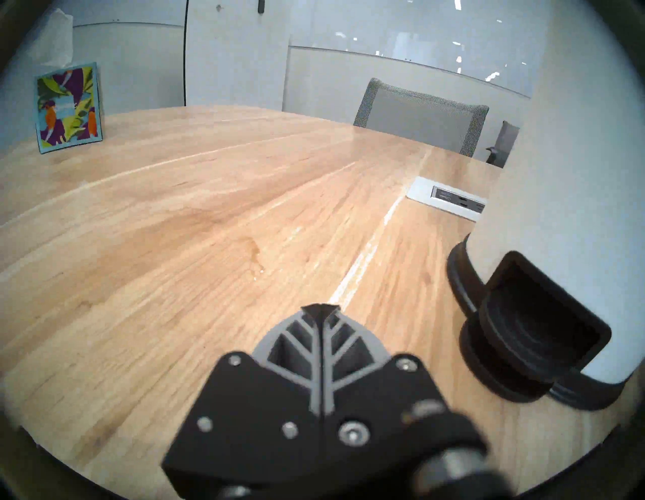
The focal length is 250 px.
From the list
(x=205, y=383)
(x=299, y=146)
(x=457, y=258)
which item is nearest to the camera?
(x=205, y=383)

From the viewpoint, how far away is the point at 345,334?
90 mm

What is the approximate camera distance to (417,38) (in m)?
1.912

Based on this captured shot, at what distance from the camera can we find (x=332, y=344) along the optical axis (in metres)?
0.084

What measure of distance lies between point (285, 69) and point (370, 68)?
0.880 meters

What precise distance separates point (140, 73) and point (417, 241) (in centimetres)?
224.7

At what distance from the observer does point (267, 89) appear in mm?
2327

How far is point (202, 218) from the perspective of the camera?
19.0 cm

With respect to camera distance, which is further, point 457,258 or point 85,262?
point 457,258

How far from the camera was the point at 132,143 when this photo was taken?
13.31 inches

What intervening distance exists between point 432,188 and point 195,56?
2073 millimetres

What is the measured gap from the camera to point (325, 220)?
21.8 centimetres

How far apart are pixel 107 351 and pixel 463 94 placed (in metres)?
2.698

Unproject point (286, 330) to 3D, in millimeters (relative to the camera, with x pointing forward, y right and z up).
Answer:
(89, -12, -32)

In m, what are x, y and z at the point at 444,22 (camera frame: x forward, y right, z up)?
(1.739, 1.097, 1.940)

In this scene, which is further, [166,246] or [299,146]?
[299,146]

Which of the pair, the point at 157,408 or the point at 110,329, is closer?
the point at 157,408

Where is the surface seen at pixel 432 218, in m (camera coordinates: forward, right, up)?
(0.261, 0.124, 0.027)

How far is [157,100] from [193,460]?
2.370 meters

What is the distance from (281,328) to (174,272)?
3.43 inches

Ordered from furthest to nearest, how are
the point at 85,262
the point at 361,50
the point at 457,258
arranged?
the point at 361,50 → the point at 457,258 → the point at 85,262

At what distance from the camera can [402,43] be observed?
1992mm

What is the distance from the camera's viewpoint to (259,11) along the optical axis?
5.833 ft
